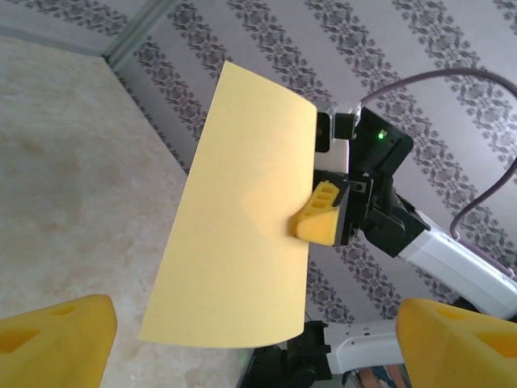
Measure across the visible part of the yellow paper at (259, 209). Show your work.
Actual size ≈ 18.6 cm
Edge pixels: (216, 347), (295, 94)
Size in the image = √((295 - 216)² + (347 - 94)²) = 265 px
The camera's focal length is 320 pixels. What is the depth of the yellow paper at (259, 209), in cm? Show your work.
Depth = focal length · actual size / size in the image = 320 · 18.6 / 265 = 22.5 cm
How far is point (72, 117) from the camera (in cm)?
56.0
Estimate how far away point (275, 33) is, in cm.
72.8
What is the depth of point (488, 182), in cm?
68.5
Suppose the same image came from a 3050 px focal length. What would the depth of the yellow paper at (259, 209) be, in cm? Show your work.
Depth = focal length · actual size / size in the image = 3050 · 18.6 / 265 = 214.1 cm
